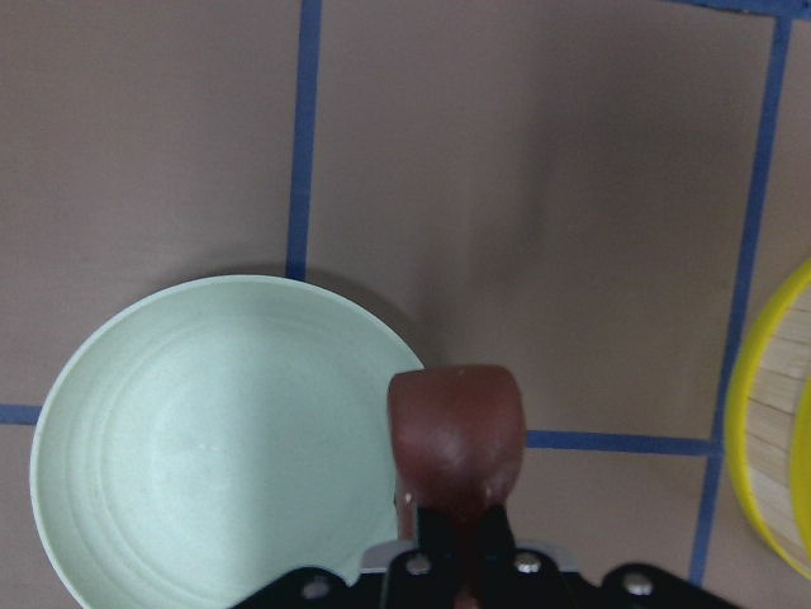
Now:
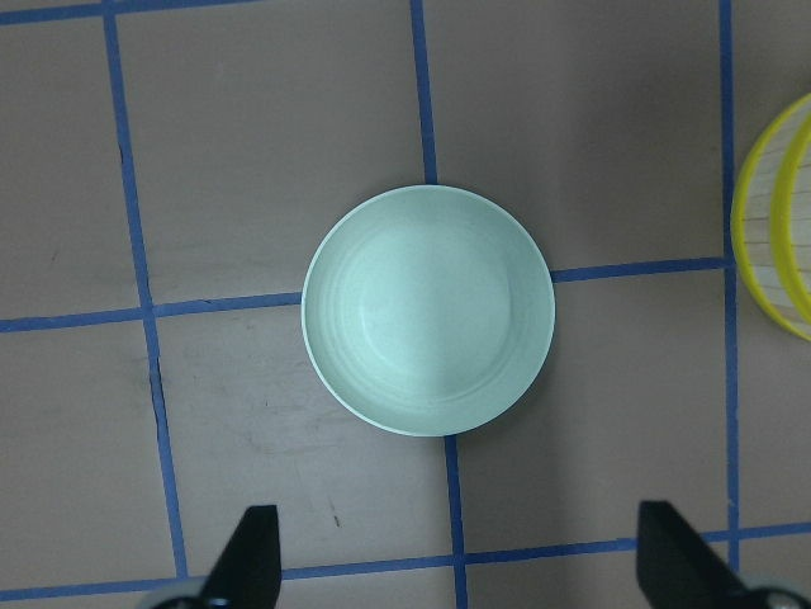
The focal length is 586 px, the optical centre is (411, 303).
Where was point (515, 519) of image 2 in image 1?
out of view
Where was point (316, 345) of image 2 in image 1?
[55, 506]
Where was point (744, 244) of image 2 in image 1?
[743, 433]
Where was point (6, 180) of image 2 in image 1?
out of view
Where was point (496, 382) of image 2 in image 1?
hidden
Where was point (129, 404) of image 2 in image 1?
out of view
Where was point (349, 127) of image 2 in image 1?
[171, 156]
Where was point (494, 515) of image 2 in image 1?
out of view
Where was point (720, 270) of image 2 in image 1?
[701, 459]
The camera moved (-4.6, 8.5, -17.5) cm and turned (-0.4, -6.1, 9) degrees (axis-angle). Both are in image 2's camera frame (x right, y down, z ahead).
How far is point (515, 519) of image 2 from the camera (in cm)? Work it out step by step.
Same point in image 1: out of view, so can't triangulate
Estimated depth ≈ 51.0 cm
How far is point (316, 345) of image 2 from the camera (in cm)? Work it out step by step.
Same point in image 1: (55, 506)
Lens distortion: small
Corrected for the turn = (55, 506) rotated by (0.4, 6.1, -9) degrees = (169, 536)
Shift in y = 536 - 345 = 191 px
Pixels from centre = 536 - 303 = 233 px
Depth = (focal length · move down - pixels from centre · move ahead) / shift = (586 · 8.5 - 233 · (-17.5)) / 191 = (4981 - (-4077.5)) / 191 = 9058.5 / 191 = 47.4 cm
